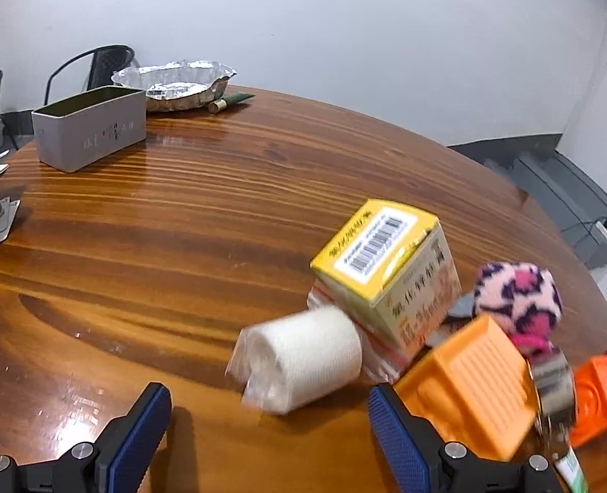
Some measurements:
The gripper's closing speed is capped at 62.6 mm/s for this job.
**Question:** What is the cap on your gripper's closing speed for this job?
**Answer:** 62.6 mm/s

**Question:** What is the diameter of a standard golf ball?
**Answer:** About 43 mm

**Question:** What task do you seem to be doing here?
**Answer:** Picking up an item from the table

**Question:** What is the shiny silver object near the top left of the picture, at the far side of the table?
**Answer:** It is a crumpled foil tray.

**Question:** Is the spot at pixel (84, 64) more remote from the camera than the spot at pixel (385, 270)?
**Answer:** yes

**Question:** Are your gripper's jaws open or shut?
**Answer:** Your gripper's jaws are open.

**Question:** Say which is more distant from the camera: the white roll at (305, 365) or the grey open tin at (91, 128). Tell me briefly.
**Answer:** The grey open tin is the more distant one.

